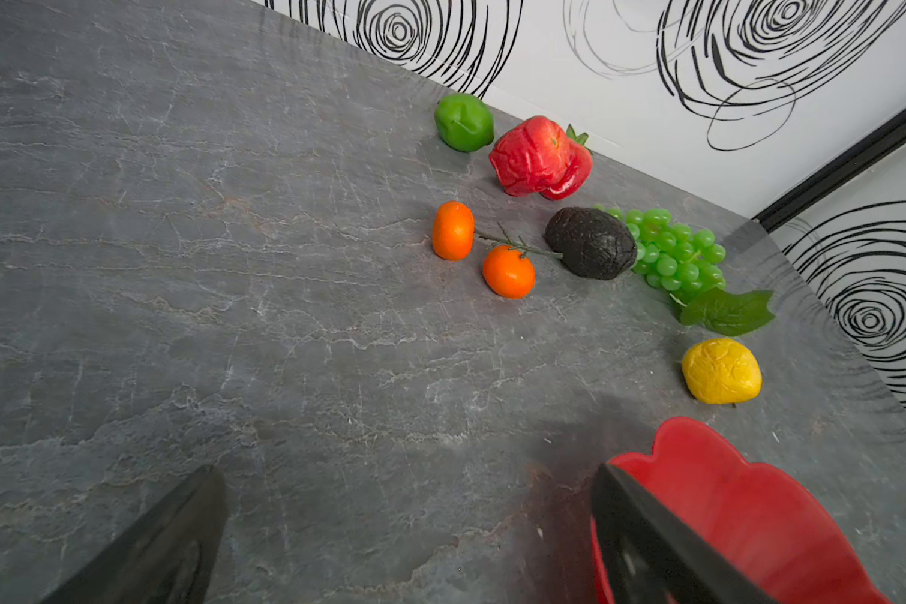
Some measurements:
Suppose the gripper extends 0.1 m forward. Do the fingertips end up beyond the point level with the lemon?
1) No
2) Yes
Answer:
1) No
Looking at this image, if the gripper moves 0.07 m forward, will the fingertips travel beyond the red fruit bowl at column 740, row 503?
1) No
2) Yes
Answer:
1) No
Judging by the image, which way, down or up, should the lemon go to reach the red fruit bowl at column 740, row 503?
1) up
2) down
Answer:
2) down
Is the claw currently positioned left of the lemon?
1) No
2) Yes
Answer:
2) Yes
